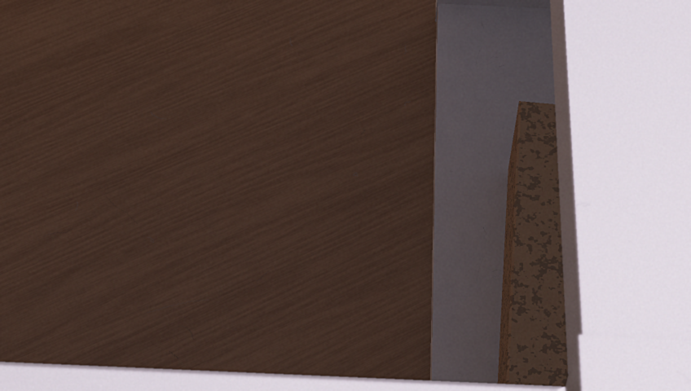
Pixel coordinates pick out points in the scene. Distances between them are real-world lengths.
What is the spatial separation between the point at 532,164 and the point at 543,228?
0.029m

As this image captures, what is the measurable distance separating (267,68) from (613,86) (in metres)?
0.454

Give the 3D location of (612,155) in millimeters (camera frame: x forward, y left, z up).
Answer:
(174, -31, 5)

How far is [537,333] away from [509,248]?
0.046 m

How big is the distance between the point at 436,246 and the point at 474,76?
0.291ft

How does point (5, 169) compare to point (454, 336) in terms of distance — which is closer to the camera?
point (454, 336)

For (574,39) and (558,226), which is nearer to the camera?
(574,39)

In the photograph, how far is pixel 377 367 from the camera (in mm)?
539

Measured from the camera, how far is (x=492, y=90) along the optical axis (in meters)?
0.607

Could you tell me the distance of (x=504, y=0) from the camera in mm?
634

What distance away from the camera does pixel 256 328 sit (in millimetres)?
549

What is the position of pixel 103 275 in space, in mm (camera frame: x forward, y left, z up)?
(562, 92, -30)

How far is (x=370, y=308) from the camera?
0.555 meters

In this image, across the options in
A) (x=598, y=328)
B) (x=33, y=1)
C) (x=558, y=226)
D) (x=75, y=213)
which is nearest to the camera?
(x=598, y=328)

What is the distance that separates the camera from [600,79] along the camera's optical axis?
7.15 inches

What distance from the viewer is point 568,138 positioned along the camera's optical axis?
17.9 cm

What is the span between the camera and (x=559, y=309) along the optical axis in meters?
0.492

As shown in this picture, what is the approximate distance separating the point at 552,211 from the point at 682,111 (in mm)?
340

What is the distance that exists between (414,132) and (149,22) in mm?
129

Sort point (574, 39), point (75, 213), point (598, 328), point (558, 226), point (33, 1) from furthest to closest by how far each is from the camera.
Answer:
point (33, 1)
point (75, 213)
point (558, 226)
point (574, 39)
point (598, 328)

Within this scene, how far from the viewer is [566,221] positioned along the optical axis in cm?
17.7

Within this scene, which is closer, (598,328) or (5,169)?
(598,328)

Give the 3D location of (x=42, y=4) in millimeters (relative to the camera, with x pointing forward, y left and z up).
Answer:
(650, 133, 84)
